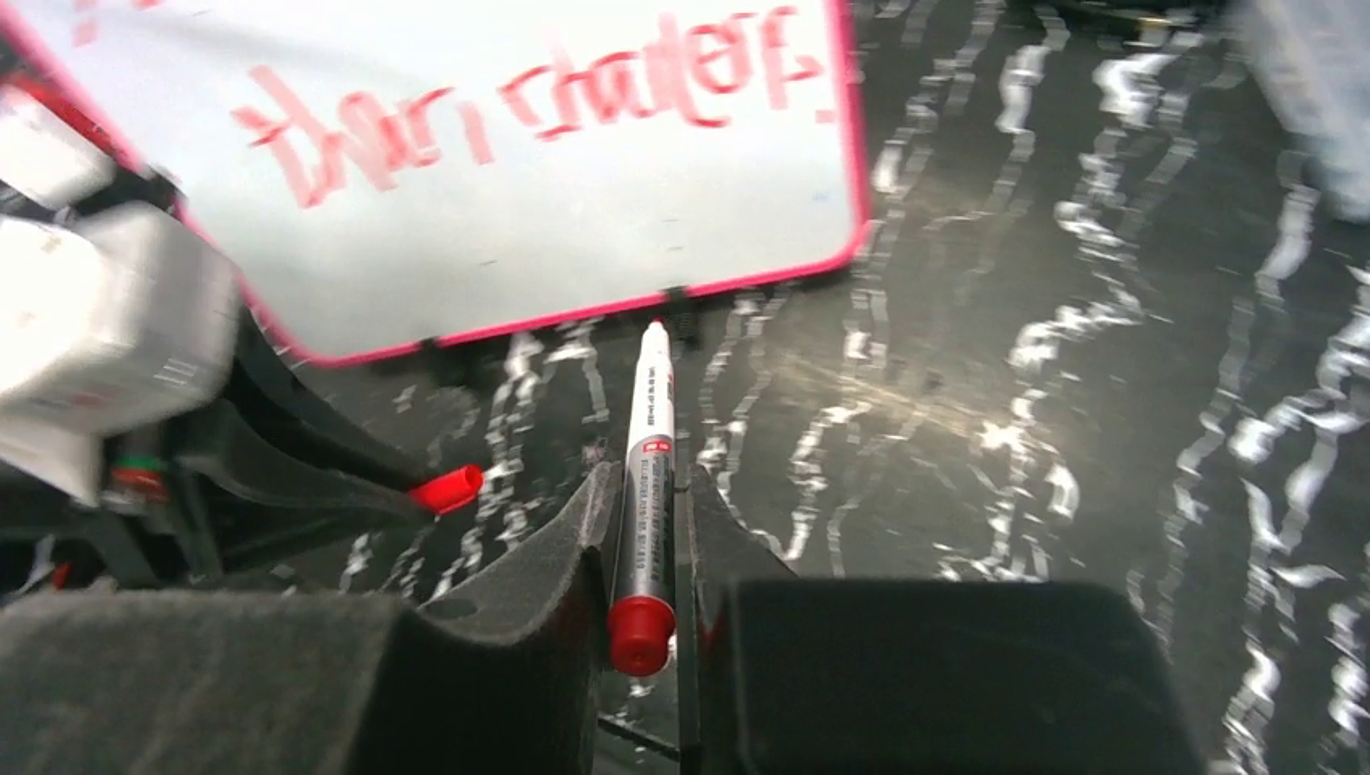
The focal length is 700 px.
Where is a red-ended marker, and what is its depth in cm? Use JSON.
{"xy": [454, 488], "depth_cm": 28.6}
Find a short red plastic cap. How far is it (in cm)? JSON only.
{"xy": [640, 614], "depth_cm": 10.5}
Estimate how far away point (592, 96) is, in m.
0.311
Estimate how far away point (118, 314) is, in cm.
14.2
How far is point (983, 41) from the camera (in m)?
0.390
